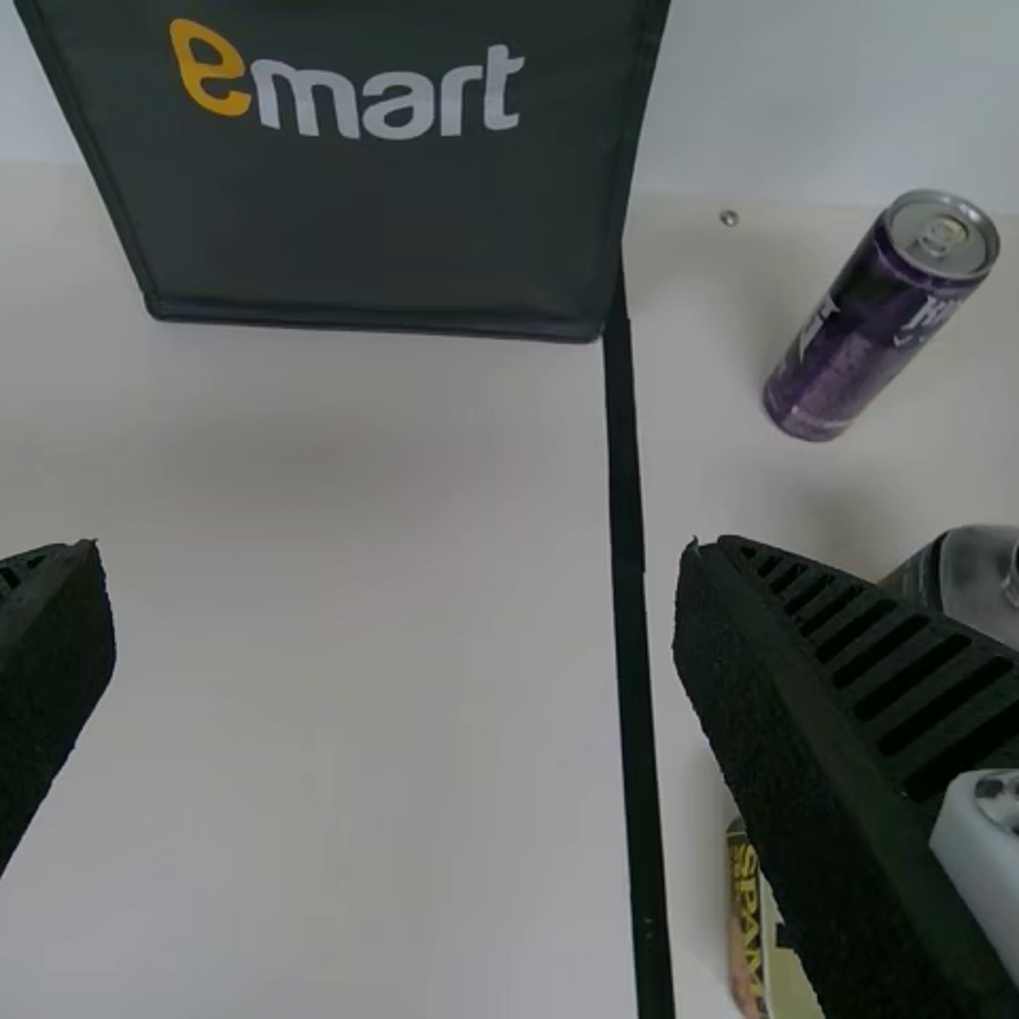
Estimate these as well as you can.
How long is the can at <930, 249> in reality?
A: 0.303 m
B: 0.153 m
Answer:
B
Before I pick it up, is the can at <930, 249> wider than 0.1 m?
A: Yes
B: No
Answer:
B
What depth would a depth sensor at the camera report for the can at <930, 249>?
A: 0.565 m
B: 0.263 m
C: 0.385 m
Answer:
C
